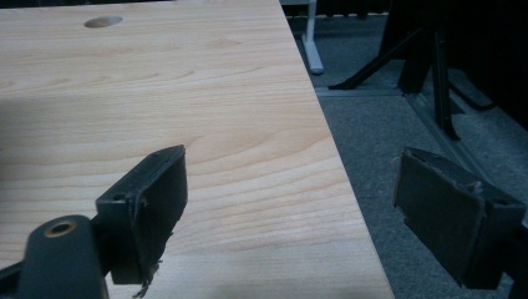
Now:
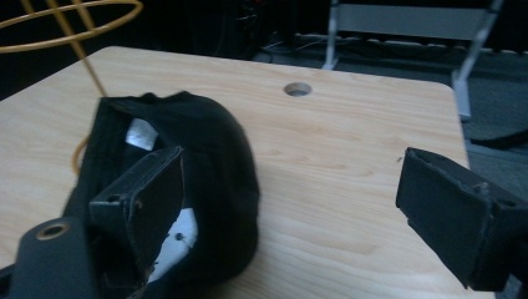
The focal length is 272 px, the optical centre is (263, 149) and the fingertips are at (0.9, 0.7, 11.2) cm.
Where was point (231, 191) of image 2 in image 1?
out of view
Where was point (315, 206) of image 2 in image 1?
[113, 120]
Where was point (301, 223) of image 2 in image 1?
[89, 144]
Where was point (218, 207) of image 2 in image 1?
out of view
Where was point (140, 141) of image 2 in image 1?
out of view
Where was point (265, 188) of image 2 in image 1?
[37, 121]
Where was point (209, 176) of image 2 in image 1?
out of view
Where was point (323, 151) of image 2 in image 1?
[130, 66]
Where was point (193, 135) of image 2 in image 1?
out of view
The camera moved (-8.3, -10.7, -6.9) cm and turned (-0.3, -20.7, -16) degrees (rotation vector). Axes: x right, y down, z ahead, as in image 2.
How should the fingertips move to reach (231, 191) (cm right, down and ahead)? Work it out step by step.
In image 1: out of view, so can't triangulate
Estimated depth ≈ 17.2 cm
Right of the camera = (x - centre x) · depth / focal length = (231 - 263) · 17.2 / 272 = -2.0 cm
Down from the camera = (y - centre y) · depth / focal length = (191 - 149) · 17.2 / 272 = 2.7 cm
Offset = (right, down, depth) - fingertips = (-2.0, 2.7, 17.2) - (0.9, 0.7, 11.2) = (-2.9, 2.0, 6.0) cm
Between the fingers? no
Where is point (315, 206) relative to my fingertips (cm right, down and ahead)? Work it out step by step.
In image 1: (113, 120)
Lens distortion: small
Without the rotation = (113, 120) rotated by (0.3, 20.7, 16) degrees = (235, 99)
Disparity in y = 99 - 206 = -107 px
Pixels from centre = 99 - 149 = -50 px
Depth = (focal length · move down - pixels from centre · move ahead) / disparity = (272 · (-10.7) - (-50) · (-6.9)) / (-107) = (-2910.4 - 345) / (-107) = -3255.4 / (-107) = 30.4 cm
Right of the camera = (x - centre x) · depth / focal length = (315 - 263) · 30.4 / 272 = 5.8 cm
Down from the camera = (y - centre y) · depth / focal length = (206 - 149) · 30.4 / 272 = 6.4 cm
Offset = (right, down, depth) - fingertips = (5.8, 6.4, 30.4) - (0.9, 0.7, 11.2) = (4.9, 5.7, 19.2) cm
Between the fingers? no
